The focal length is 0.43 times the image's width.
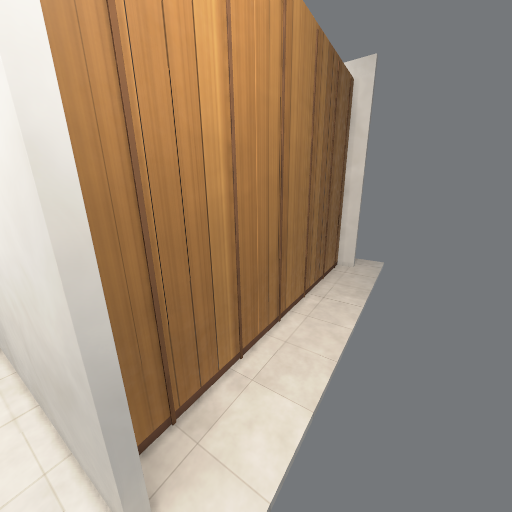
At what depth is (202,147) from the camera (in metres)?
1.104

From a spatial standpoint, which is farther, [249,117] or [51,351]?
[249,117]

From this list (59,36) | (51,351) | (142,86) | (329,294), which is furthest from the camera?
(329,294)

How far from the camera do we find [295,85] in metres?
1.731

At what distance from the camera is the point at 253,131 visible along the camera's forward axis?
140.3 cm

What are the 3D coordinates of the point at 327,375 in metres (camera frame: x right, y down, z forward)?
(0.456, 0.762, 1.501)

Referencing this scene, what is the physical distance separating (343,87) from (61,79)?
9.261 ft

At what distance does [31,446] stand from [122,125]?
150.7 cm

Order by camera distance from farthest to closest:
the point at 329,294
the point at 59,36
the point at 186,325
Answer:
the point at 329,294 > the point at 186,325 > the point at 59,36

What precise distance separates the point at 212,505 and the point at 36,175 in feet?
4.012

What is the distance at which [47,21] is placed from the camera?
61.8 centimetres

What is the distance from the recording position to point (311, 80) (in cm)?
193.4

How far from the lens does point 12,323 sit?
44.28 inches

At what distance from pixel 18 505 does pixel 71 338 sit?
0.918 metres

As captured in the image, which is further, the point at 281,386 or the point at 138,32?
the point at 281,386

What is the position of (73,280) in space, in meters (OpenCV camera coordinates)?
(-0.431, 0.058, 0.556)

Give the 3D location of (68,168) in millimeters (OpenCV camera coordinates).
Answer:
(-411, -192, 517)

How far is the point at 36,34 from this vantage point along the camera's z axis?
446 millimetres

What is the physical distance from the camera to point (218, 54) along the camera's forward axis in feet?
3.610

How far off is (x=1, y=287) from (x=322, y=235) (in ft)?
8.537

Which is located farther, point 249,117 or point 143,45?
point 249,117

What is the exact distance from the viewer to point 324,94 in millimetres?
2199

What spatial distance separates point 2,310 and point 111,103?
122.1 centimetres
